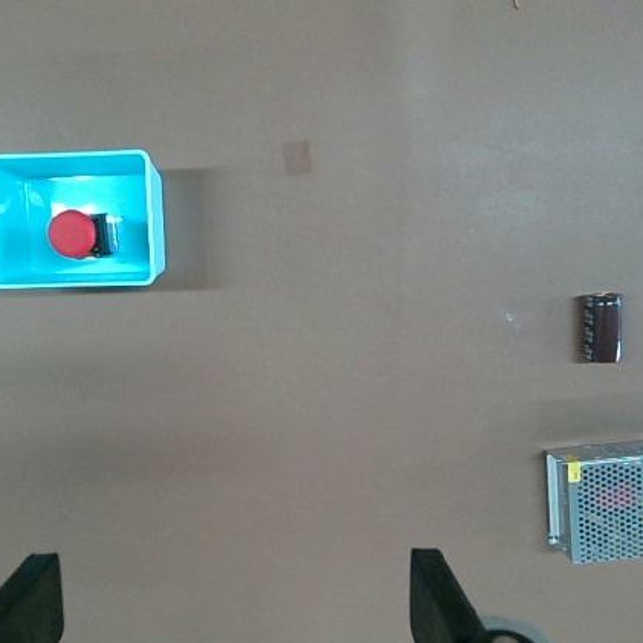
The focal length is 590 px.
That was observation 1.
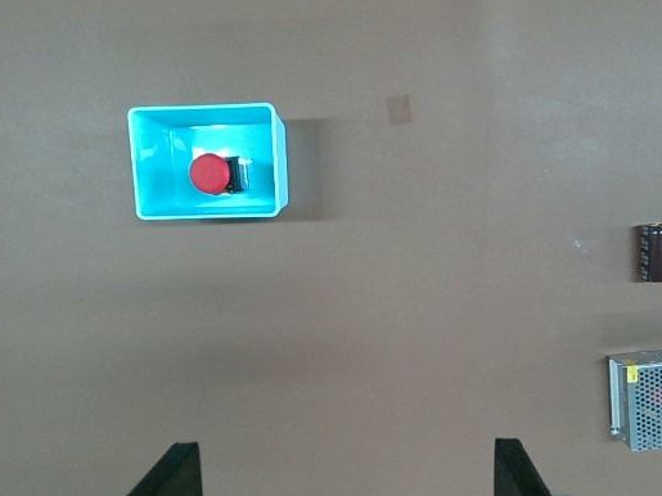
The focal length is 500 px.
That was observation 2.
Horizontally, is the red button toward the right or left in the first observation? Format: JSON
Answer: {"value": "left"}
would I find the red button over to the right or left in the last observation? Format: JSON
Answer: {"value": "left"}
